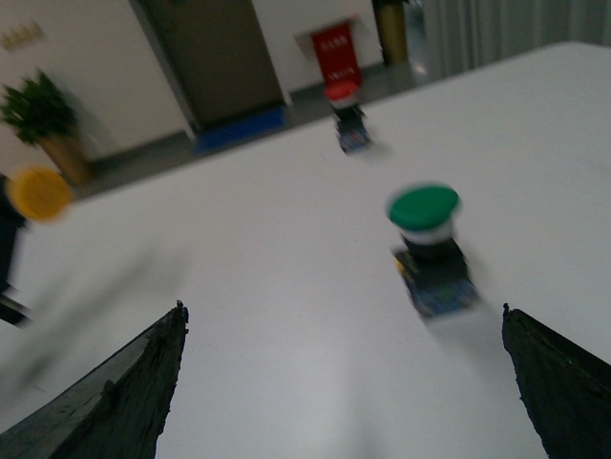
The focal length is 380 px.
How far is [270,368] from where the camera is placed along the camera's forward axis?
24.5 cm

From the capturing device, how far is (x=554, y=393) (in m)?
0.080

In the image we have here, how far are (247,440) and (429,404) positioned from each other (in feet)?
0.332

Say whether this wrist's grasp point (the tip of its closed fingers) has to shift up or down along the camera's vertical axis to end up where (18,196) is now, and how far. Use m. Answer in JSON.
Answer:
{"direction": "up", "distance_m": 0.048}

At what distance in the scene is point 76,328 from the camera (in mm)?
344

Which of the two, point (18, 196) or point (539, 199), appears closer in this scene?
point (18, 196)

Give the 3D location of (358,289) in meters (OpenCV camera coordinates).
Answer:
(0.038, 0.041, 0.278)

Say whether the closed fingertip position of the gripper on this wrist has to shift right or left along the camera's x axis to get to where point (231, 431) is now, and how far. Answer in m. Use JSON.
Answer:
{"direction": "left", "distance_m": 0.051}

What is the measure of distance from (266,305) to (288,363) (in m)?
0.061

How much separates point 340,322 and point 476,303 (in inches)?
3.48

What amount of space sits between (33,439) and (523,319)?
0.101 m

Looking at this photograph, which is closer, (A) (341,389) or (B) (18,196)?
(A) (341,389)

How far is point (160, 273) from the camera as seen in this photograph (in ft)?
1.234

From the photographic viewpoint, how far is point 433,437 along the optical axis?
0.183 metres

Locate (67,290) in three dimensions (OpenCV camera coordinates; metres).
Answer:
(-0.257, 0.061, 0.406)

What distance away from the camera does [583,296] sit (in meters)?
0.221

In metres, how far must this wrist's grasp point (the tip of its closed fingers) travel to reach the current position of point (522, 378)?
0.047

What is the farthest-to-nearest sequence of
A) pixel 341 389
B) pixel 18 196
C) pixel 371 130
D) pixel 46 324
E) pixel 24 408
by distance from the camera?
pixel 371 130 → pixel 46 324 → pixel 24 408 → pixel 18 196 → pixel 341 389

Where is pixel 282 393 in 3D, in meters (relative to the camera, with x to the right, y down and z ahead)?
(-0.015, 0.096, 0.228)

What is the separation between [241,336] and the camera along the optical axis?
0.277m

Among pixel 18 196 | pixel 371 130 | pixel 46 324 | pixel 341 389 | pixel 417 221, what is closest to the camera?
pixel 417 221

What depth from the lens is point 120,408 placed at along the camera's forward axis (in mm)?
71

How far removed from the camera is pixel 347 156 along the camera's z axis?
0.464 m

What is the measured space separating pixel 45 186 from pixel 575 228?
1.231 feet

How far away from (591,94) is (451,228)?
0.350 m

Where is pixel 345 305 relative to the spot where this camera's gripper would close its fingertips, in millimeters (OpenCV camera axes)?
(20, 28, 169)

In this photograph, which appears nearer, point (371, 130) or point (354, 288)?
point (354, 288)
